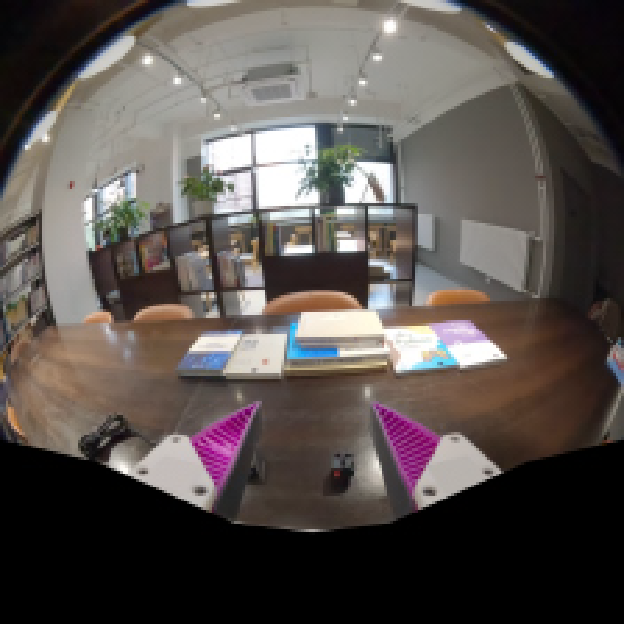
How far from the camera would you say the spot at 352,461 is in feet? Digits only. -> 1.1
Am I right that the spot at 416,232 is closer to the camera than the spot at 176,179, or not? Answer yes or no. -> Yes
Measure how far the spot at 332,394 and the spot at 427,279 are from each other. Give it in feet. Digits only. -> 13.4
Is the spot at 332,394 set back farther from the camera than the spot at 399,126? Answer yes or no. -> No
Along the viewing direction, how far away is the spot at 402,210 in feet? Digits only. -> 6.1
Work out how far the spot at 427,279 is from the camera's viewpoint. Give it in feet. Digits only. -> 13.2
